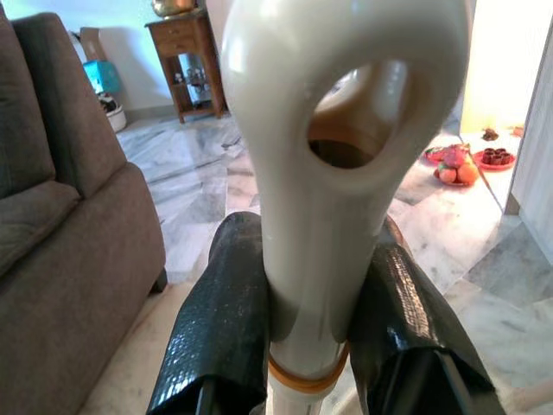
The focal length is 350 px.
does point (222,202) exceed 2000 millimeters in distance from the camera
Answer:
No
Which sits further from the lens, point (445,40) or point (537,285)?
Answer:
Point (537,285)
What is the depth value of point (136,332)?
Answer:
Roughly 1027 millimeters
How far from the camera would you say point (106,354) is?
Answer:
Roughly 857 millimeters
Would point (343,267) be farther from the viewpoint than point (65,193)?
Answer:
No
